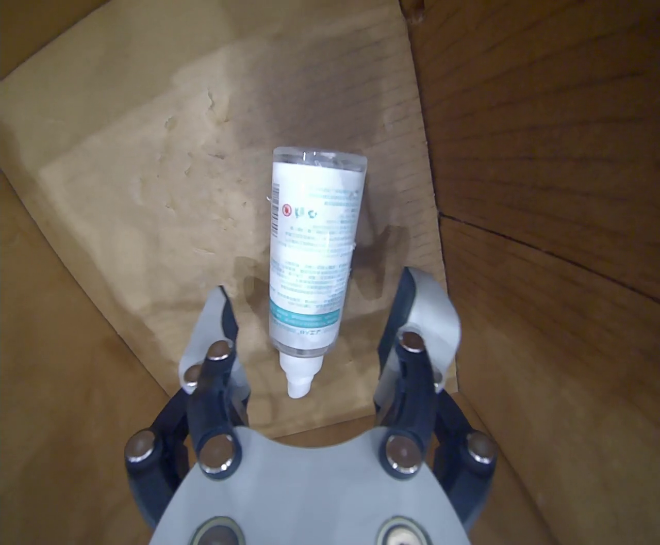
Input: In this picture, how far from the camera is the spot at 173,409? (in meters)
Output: It's about 0.085 meters away.
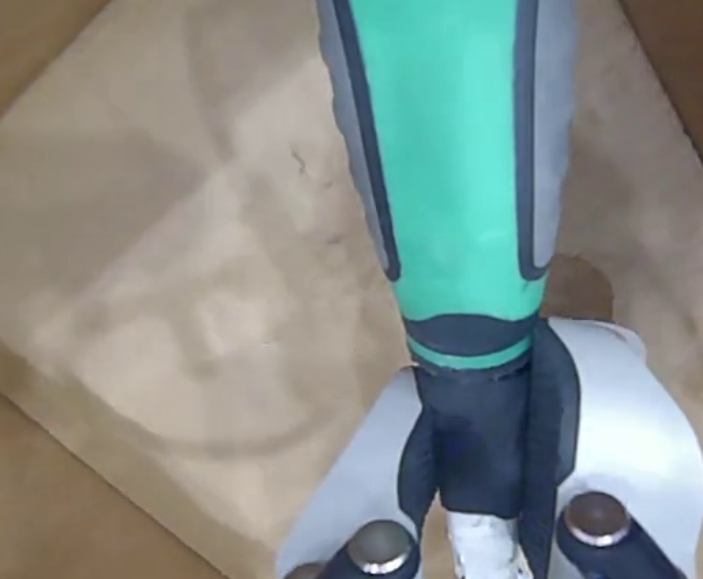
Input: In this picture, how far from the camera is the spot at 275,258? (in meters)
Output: It's about 0.211 meters away.
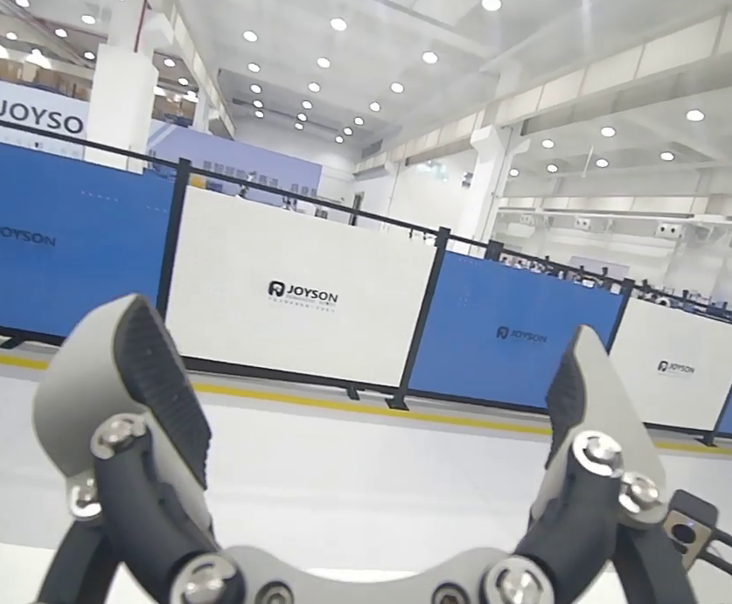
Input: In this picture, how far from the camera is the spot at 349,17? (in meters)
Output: It's about 5.582 meters away.
